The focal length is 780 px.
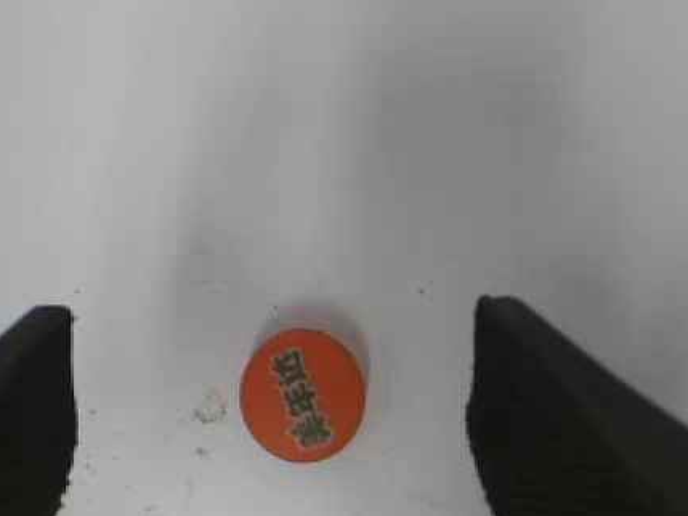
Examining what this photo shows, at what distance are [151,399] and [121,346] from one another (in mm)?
14

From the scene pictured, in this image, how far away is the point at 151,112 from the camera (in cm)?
18.7

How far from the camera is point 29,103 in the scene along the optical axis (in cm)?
18.8

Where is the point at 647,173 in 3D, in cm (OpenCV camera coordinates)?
(6.9, -1.9, 18.5)

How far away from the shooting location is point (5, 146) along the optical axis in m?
0.188

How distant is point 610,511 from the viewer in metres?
0.081

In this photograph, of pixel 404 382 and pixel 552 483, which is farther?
pixel 404 382

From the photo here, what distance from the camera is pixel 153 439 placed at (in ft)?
0.606

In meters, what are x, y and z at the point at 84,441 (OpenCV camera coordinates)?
(-0.061, 0.043, 0.185)

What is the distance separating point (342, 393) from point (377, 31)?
8.5 centimetres

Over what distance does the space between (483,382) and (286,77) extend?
100 mm

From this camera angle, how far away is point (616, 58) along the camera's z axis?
18.6 cm

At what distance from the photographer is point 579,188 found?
18.5 cm

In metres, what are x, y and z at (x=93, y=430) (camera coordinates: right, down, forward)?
(-0.059, 0.040, 0.185)

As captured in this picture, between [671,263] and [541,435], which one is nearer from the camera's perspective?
[541,435]

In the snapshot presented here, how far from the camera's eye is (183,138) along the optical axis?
0.613 feet

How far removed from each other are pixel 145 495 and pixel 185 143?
8.3cm

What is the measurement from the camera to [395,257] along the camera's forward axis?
18.5 centimetres

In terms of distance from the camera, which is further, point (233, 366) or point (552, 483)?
point (233, 366)

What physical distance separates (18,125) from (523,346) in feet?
0.459

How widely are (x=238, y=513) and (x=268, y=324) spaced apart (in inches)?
1.70
